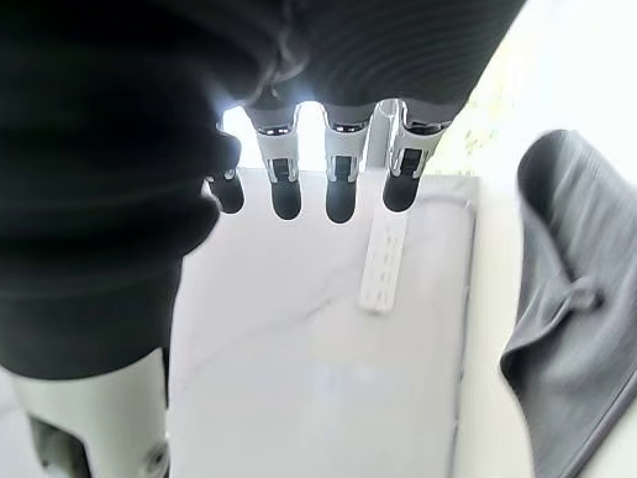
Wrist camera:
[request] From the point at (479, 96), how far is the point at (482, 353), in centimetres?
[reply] 51.5cm.
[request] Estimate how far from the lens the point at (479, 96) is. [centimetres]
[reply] 83.0cm.
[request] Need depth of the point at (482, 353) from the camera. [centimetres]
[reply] 66.3cm.
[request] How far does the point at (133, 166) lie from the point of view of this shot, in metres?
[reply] 0.053m.
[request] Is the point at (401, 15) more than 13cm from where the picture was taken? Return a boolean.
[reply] False
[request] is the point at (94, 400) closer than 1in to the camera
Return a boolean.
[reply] False
